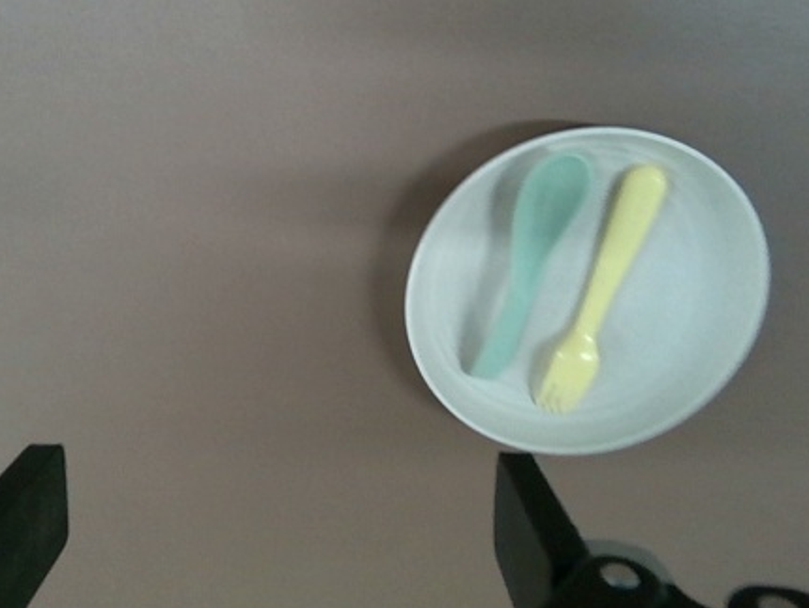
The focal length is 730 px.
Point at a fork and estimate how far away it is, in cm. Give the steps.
Location: (602, 290)
Edges: (554, 411), (650, 164)
Apparent size = sqrt((650 - 554)**2 + (411 - 164)**2) = 265 px
True size ~ 16.0 cm
Depth = focal length * true size / apparent size = 730 * 16.0 / 265 = 44.1 cm
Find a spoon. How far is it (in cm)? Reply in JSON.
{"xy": [529, 262], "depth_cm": 40.8}
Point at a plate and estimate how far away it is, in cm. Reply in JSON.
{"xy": [698, 324], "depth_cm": 43.0}
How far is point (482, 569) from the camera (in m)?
0.49
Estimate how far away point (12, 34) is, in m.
0.38
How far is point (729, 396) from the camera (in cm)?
45.2
